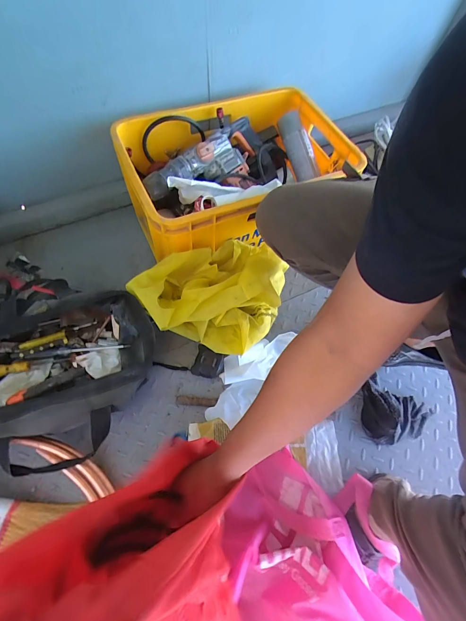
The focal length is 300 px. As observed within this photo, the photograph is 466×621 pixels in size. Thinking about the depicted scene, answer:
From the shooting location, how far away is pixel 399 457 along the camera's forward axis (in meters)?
0.605

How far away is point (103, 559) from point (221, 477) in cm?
21.4

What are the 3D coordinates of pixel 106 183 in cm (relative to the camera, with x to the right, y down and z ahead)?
(-35.3, -35.3, 82.3)

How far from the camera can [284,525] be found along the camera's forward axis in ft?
1.692

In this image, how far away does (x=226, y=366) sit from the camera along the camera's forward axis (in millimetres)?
677

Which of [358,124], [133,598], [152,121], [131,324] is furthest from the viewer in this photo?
[358,124]

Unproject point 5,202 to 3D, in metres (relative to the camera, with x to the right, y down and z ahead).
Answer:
(-0.575, -0.272, 0.750)

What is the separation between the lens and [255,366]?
664 mm

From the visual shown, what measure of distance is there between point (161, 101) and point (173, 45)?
24.6cm

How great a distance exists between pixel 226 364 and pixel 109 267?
403 millimetres

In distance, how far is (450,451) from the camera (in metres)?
0.612

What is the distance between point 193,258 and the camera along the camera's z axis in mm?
628

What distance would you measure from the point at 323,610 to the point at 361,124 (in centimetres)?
125.9

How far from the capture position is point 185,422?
626mm

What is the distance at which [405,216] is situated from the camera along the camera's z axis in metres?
0.240

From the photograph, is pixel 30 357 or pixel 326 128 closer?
pixel 30 357

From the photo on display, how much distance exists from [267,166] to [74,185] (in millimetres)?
522

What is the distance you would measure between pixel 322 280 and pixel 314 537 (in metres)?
0.438

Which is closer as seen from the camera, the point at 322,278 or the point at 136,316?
the point at 322,278

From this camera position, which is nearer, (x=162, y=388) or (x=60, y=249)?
(x=162, y=388)

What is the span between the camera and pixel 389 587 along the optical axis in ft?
1.656

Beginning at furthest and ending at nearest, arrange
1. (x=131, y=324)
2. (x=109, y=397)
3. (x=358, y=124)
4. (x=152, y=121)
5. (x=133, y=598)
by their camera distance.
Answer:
(x=358, y=124)
(x=152, y=121)
(x=131, y=324)
(x=109, y=397)
(x=133, y=598)

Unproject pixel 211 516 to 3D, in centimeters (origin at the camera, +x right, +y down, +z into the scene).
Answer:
(-2.3, 22.9, 32.9)
